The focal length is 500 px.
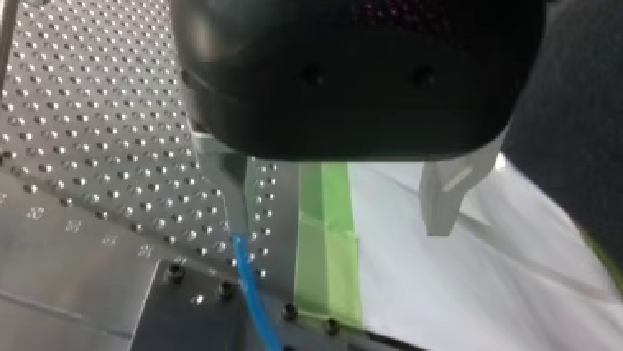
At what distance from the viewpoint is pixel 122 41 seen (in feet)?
1.46

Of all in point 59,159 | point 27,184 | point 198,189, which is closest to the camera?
point 27,184

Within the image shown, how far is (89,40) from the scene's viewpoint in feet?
1.36

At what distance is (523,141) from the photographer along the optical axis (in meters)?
0.76

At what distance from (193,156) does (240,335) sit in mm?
150

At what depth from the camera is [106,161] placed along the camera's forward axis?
32.0 centimetres

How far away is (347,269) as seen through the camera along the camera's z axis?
359mm

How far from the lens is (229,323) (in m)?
0.27

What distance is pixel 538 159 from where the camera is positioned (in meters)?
0.74

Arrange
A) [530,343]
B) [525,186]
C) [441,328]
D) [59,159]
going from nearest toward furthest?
[59,159], [441,328], [530,343], [525,186]

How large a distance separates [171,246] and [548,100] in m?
0.64

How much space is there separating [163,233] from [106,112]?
115mm

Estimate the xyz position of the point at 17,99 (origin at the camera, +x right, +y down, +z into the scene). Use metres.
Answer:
(-0.189, -0.049, 0.322)

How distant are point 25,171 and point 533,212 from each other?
60.1 cm

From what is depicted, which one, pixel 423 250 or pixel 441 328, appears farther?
pixel 423 250

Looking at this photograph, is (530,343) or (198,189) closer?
(198,189)

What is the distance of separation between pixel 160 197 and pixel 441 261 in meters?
0.25

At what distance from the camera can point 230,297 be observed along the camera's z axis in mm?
279

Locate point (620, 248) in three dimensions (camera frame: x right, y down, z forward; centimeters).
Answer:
(39.4, 9.4, 64.2)

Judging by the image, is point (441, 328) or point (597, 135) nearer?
point (441, 328)

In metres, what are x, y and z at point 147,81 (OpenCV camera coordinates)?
(-0.135, -0.078, 0.414)

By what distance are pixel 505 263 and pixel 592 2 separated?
464mm

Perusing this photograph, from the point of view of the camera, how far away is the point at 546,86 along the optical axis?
0.76m
